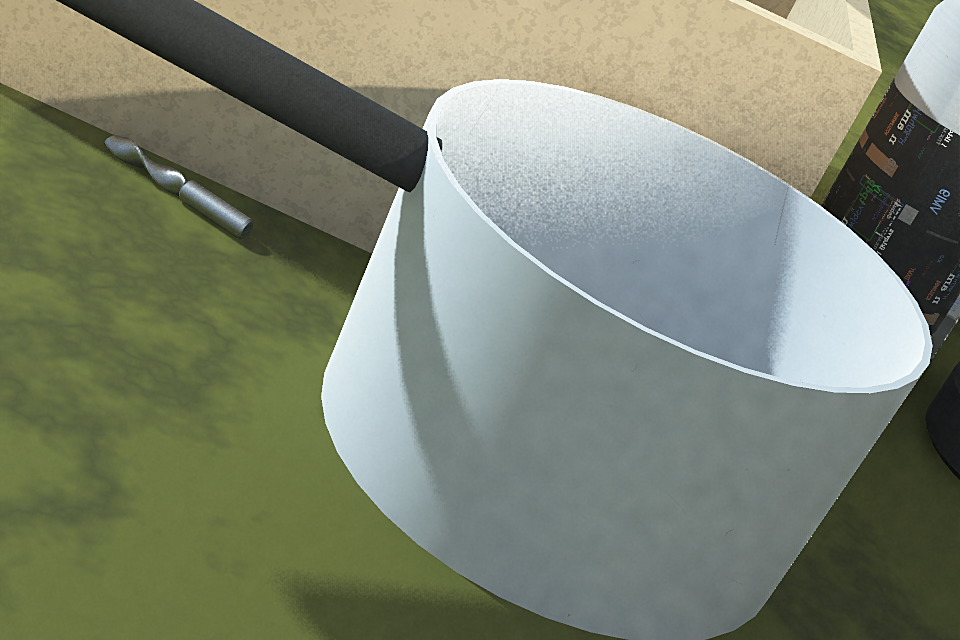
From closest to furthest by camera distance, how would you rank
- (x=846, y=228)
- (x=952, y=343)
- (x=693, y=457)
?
(x=693, y=457)
(x=846, y=228)
(x=952, y=343)

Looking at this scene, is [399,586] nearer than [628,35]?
Yes

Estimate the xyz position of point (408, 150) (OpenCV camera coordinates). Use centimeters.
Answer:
(-2.4, -5.8, 56.9)

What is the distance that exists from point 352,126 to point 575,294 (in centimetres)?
10.2

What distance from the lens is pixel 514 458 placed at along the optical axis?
1.795 feet

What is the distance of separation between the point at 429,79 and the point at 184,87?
10.9 centimetres

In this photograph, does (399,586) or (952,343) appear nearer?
(399,586)

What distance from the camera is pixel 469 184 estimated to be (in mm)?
674

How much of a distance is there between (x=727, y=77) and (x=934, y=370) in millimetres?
283

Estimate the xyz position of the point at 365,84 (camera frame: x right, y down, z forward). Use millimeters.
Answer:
(-49, -100, 710)

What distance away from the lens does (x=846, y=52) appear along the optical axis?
677 millimetres

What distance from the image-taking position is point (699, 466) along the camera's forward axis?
53.8cm

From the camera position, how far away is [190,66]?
547 millimetres

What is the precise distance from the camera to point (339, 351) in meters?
0.620

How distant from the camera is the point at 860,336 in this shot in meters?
0.654

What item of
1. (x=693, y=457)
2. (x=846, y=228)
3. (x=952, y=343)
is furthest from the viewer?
(x=952, y=343)

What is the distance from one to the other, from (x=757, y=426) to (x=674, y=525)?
0.046 m

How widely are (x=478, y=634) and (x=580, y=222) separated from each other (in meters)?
0.221

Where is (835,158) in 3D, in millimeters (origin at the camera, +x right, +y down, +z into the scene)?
(242, -110, 1136)

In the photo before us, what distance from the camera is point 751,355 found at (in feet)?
2.303

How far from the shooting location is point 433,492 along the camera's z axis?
567 millimetres

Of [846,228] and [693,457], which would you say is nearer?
[693,457]

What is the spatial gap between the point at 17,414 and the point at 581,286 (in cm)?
26.8
